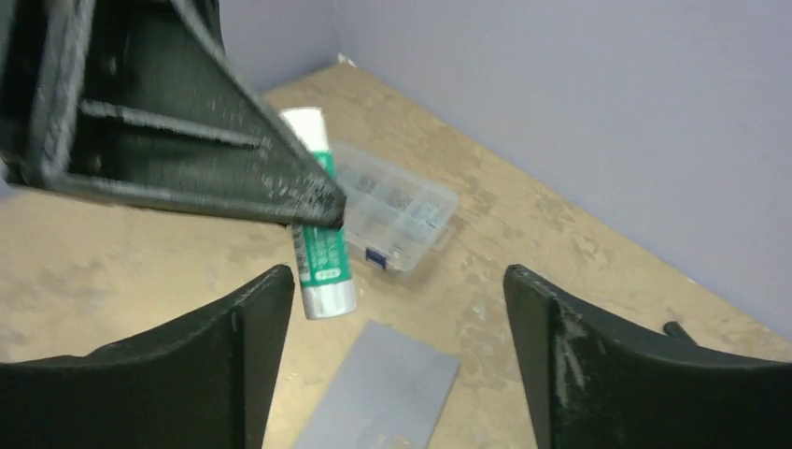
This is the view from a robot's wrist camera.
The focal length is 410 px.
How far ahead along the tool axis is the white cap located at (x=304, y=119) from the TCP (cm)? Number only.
4.4
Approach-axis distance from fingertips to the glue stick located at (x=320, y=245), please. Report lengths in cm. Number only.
1.0
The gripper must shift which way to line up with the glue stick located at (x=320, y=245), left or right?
left
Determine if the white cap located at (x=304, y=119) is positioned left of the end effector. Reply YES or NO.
YES
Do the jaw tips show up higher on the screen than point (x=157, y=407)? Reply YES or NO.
YES
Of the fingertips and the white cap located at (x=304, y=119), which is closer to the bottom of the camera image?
the fingertips
